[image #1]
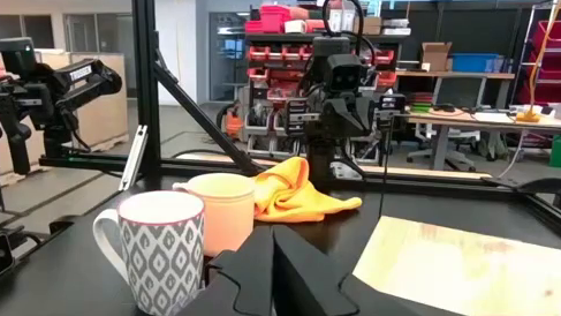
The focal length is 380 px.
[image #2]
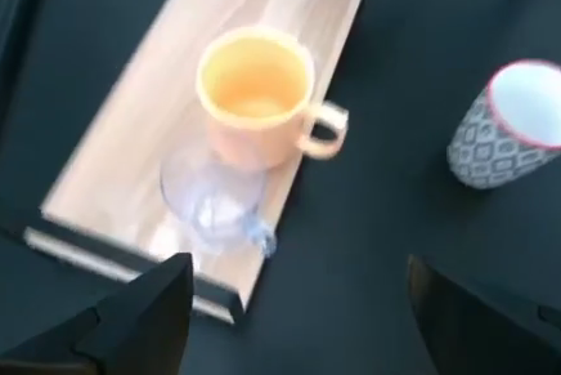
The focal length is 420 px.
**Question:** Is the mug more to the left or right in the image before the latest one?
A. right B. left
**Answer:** B. left

